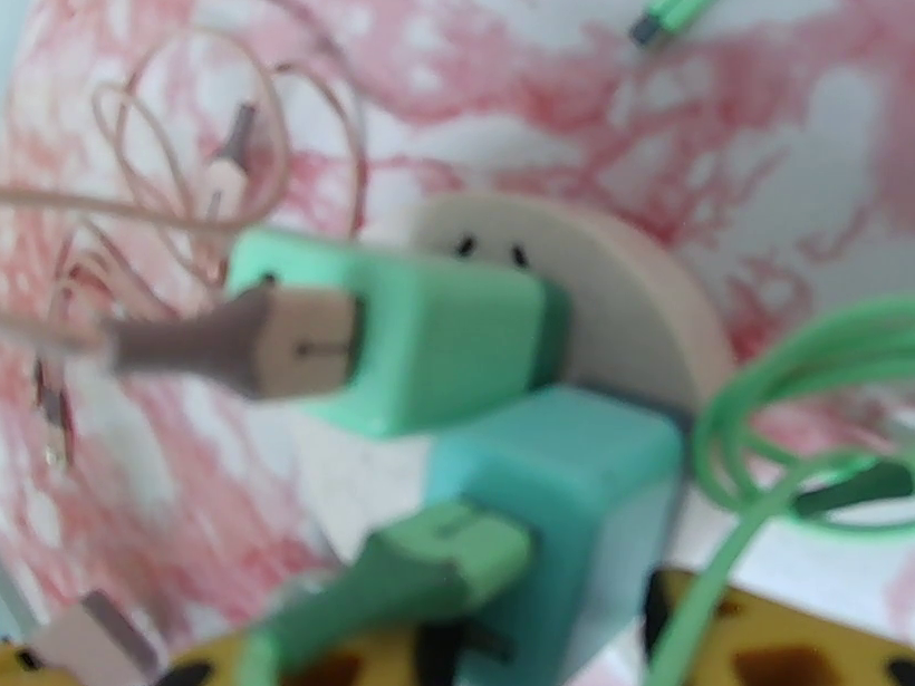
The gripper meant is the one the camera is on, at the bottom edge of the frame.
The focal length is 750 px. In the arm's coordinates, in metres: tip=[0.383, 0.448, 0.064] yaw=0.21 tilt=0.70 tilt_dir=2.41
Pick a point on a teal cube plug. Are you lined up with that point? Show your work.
Teal cube plug: pixel (588, 471)
Going straight down, the gripper lands at: (568, 614)
Offset right in the picture ≈ 0.003 m
Offset up in the picture ≈ 0.021 m
Picture right, in the arm's axes = (cos(yaw), sin(yaw)) = (cos(0.21), sin(0.21)) = (0.978, 0.208)
Picture up, in the arm's axes = (-sin(yaw), cos(yaw)) = (-0.208, 0.978)
Move = offset right · picture right + offset up · picture up = 0.003 · (0.978, 0.208) + 0.021 · (-0.208, 0.978) = (-0.001, 0.021) m
New position = tip + move = (0.383, 0.448) + (-0.001, 0.021) = (0.382, 0.469) m
Distance to move = √((-0.001)² + 0.021²) = 0.021 m
Lined up (within 0.02 m)? 0.021 ≥ 0.02, so no
